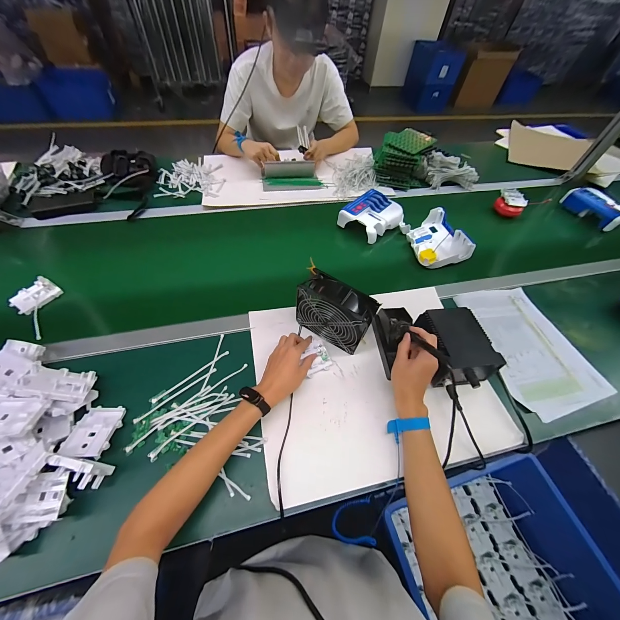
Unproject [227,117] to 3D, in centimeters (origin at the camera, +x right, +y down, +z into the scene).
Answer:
(-30.4, -71.4, 98.6)

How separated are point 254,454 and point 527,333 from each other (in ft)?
2.181

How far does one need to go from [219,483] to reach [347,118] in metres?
1.275

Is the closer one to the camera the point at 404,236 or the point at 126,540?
the point at 126,540

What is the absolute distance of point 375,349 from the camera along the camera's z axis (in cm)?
58.8

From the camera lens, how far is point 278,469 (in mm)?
445

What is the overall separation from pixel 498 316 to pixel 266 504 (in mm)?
647

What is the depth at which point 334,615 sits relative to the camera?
0.265 meters

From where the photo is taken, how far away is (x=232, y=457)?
1.491 ft

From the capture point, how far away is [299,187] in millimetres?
917

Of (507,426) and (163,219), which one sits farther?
(163,219)

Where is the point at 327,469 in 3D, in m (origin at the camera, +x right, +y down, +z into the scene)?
(0.030, 0.276, 0.462)

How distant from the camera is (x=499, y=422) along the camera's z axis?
1.688ft

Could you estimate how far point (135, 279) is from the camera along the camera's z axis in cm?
92.4

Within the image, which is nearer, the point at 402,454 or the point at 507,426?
the point at 402,454

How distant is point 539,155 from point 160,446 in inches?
65.41

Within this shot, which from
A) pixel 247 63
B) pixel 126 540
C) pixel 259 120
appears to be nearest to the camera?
pixel 126 540

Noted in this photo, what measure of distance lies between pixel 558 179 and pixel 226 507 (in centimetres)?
149.0

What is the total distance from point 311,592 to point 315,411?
0.242 meters

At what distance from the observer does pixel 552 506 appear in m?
0.592

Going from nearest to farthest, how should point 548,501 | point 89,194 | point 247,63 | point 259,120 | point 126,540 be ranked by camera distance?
point 126,540, point 548,501, point 89,194, point 247,63, point 259,120

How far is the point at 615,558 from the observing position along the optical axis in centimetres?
75.3

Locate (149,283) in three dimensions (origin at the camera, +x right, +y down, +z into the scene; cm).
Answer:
(-55.9, -9.2, 93.0)
